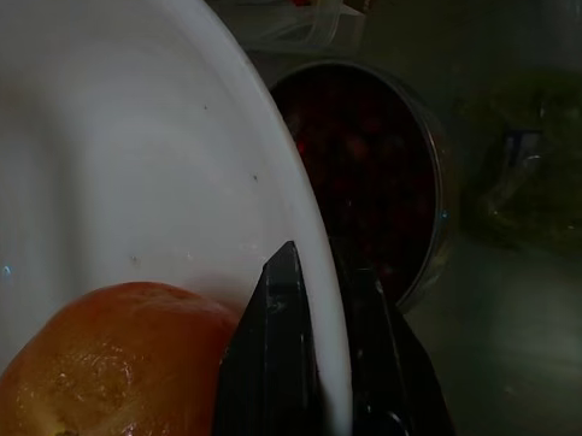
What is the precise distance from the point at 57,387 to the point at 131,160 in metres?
0.067

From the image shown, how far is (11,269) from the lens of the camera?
0.166 metres

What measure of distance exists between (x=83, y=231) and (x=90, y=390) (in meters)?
0.073

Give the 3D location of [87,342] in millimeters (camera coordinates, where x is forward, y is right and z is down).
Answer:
(105, -44, 27)

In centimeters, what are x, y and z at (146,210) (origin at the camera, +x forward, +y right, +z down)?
(14.5, -4.4, -0.2)

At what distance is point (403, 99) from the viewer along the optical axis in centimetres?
28.8

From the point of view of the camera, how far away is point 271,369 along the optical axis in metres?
0.069

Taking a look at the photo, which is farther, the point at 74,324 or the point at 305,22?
the point at 305,22

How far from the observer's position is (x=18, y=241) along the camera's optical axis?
16.3 cm

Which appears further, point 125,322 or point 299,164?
point 125,322

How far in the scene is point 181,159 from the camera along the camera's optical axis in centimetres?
13.1

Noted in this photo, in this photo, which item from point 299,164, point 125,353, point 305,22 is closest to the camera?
point 299,164

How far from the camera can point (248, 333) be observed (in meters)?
0.074

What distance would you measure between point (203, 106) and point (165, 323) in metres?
0.051

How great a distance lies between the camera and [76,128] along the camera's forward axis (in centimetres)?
14.6

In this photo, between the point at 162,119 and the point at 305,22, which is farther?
the point at 305,22

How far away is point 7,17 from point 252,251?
3.29 inches

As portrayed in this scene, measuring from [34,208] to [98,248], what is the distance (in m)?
0.026

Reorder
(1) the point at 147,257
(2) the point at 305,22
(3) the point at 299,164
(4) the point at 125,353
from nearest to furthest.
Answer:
1. (3) the point at 299,164
2. (4) the point at 125,353
3. (1) the point at 147,257
4. (2) the point at 305,22

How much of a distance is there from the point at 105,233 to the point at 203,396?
7.9cm

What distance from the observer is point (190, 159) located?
5.09 inches

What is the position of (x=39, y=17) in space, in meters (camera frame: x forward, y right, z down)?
(0.111, -0.061, -0.048)

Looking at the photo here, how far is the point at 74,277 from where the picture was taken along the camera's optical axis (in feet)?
0.546
